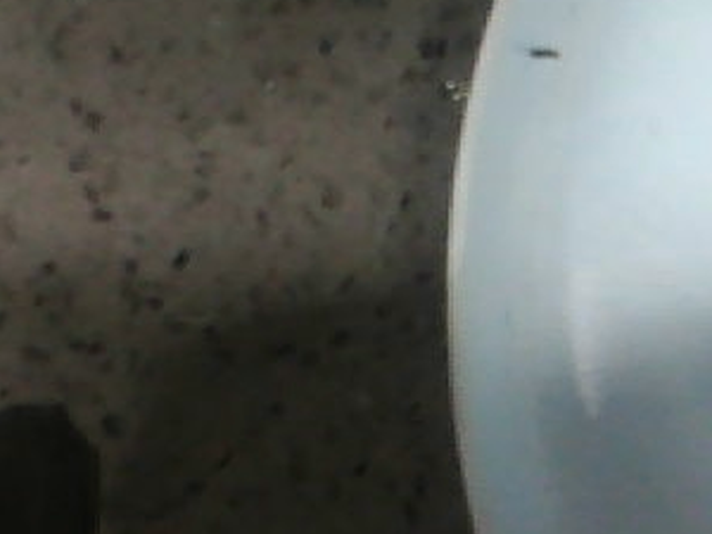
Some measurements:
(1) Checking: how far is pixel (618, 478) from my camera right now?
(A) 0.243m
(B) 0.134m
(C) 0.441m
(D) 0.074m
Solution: B
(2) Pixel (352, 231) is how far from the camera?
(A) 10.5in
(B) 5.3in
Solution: B
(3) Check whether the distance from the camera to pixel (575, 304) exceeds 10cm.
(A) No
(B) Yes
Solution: B
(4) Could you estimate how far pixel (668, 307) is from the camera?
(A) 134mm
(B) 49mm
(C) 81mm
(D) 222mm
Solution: A
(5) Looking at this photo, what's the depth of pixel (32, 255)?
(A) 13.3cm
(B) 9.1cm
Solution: A
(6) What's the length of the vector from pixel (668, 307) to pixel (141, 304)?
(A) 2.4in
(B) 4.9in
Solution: A
